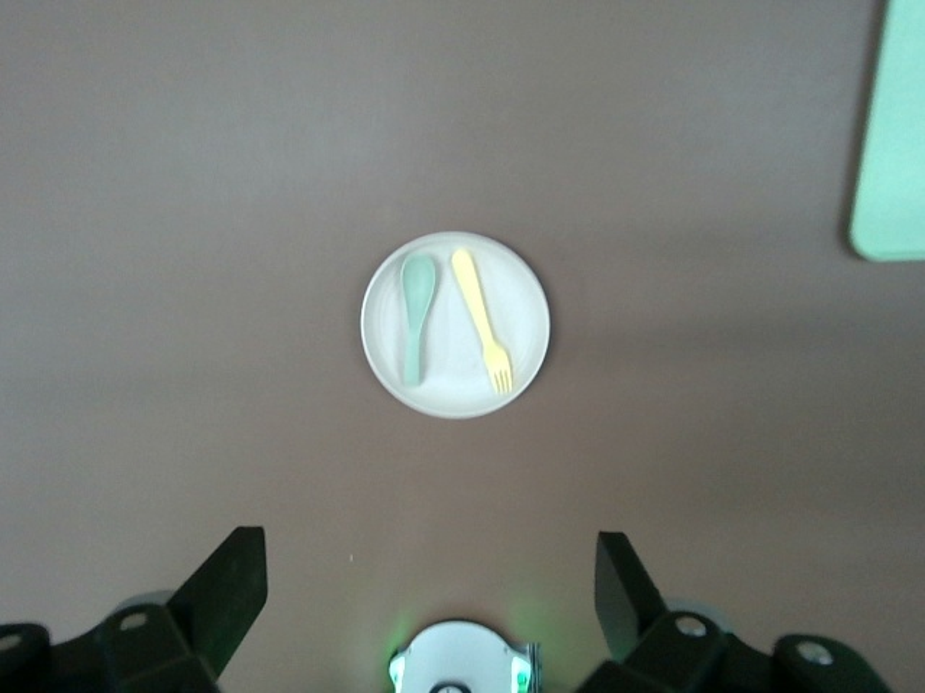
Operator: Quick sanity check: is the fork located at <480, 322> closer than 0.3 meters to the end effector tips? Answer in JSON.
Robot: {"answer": false}
